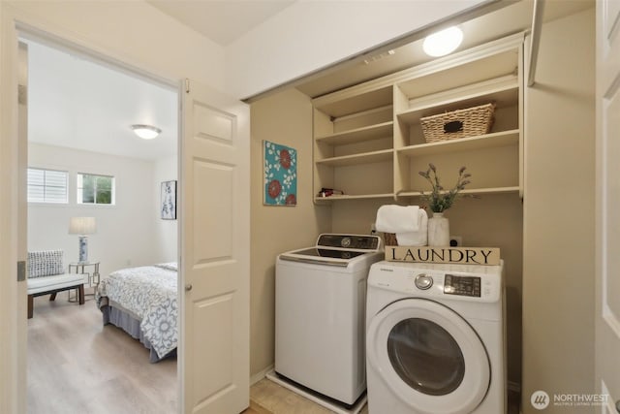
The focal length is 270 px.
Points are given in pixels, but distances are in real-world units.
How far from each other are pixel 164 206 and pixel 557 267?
6038mm

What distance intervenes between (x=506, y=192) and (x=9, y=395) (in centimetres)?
278

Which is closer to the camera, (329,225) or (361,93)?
(361,93)

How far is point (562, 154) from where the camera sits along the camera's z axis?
152 centimetres

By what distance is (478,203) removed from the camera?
82.0 inches

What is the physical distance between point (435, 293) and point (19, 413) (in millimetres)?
1857

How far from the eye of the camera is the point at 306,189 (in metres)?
2.52

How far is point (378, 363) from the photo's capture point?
156 cm

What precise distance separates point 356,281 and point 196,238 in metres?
1.03

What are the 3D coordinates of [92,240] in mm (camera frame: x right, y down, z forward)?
(-3987, 622, 4949)

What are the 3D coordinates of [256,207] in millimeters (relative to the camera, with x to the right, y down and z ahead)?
(-413, 7, 2076)

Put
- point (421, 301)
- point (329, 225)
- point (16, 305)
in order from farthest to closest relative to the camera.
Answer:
point (329, 225), point (421, 301), point (16, 305)

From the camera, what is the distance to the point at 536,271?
1.56 metres

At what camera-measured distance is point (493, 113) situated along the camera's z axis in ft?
6.22

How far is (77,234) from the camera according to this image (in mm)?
4402

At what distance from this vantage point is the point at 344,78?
2232 mm

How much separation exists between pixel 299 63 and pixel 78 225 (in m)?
4.78

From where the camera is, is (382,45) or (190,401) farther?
(190,401)

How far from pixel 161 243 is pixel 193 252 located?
16.1 feet

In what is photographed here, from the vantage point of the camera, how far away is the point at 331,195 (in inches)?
101

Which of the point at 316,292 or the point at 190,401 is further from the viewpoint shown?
the point at 316,292

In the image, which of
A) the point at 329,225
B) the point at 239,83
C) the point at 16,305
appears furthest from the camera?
the point at 329,225

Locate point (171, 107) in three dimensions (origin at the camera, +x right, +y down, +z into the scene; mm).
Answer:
(-1551, -1121, 3033)
